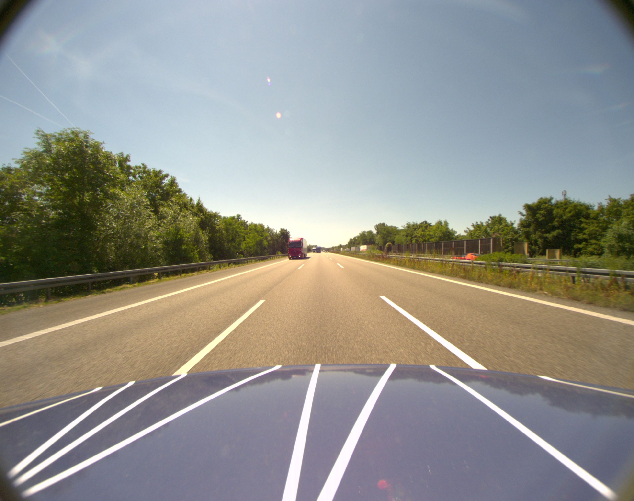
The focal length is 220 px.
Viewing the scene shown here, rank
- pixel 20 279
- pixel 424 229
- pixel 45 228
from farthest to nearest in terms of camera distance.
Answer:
pixel 424 229
pixel 45 228
pixel 20 279

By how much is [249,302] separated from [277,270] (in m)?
11.6

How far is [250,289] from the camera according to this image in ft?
32.6

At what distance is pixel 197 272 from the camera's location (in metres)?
17.0

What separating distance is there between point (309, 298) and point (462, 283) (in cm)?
710

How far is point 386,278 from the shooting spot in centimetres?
1208

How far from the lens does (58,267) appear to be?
32.9ft

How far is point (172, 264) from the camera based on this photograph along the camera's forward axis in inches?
678

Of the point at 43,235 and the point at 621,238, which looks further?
the point at 621,238

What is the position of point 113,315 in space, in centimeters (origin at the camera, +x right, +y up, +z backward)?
(-569, -173, -621)

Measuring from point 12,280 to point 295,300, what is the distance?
10.8 meters

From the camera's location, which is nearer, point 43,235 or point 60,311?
point 60,311

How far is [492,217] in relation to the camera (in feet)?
146

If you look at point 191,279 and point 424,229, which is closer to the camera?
point 191,279

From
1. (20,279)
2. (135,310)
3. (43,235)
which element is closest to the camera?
(135,310)

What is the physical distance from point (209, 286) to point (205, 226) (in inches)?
698

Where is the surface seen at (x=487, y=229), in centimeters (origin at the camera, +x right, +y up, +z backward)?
(3233, 442, -4257)

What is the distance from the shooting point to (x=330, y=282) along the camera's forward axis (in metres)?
11.3

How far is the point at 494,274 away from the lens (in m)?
10.3

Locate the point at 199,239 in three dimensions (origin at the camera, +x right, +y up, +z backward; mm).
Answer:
(-11086, 1249, -20728)

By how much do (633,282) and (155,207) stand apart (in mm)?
30877

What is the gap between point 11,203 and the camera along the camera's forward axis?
1310 cm

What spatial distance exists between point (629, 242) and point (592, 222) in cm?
620
